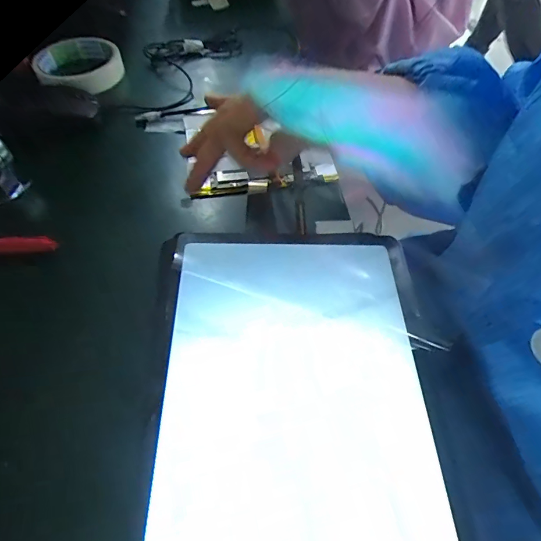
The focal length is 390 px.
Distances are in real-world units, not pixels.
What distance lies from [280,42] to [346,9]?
124 millimetres

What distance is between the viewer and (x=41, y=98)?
33.6 centimetres

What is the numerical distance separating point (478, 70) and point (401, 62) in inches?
1.98

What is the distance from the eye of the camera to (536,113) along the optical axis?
0.208 meters

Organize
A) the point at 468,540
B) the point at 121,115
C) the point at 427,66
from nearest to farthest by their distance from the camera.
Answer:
the point at 468,540 → the point at 427,66 → the point at 121,115

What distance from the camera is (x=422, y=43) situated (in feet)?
1.915

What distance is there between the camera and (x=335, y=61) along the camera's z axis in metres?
0.660

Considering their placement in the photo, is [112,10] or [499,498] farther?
[112,10]

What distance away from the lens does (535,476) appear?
6.96 inches

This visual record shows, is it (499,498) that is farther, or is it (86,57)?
(86,57)

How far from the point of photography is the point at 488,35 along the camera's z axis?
1.610 m

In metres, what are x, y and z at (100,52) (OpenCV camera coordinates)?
(-0.199, -0.255, 0.458)

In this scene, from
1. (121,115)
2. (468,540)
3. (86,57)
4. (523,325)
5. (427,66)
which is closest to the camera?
(468,540)

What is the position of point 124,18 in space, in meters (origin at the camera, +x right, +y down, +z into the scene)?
(-0.189, -0.327, 0.510)

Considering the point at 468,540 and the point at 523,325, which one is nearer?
the point at 468,540

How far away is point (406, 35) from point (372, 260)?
0.522 metres

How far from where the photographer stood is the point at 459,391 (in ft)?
0.691

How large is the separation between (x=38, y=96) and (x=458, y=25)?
1.828 feet

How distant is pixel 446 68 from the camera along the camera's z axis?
0.235 metres

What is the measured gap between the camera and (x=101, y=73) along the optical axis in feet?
1.350

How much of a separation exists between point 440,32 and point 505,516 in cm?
62.0

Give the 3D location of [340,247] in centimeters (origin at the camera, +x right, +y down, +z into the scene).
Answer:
(4.7, -1.6, 26.7)

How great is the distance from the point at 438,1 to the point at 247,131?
51.7 centimetres
